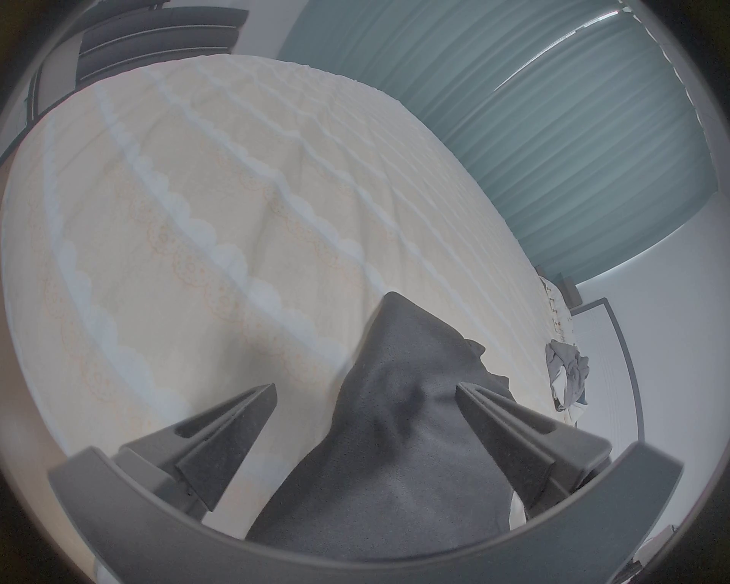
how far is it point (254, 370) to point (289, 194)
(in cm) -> roughly 13.1 centimetres
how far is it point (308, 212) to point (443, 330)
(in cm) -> roughly 14.9 centimetres
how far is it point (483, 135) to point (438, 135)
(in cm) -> roughly 30.9 centimetres
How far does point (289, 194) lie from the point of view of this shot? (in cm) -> roughly 14.4 centimetres
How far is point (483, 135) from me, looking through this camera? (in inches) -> roughly 38.2 inches
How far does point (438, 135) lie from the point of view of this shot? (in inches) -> roughly 43.3 inches
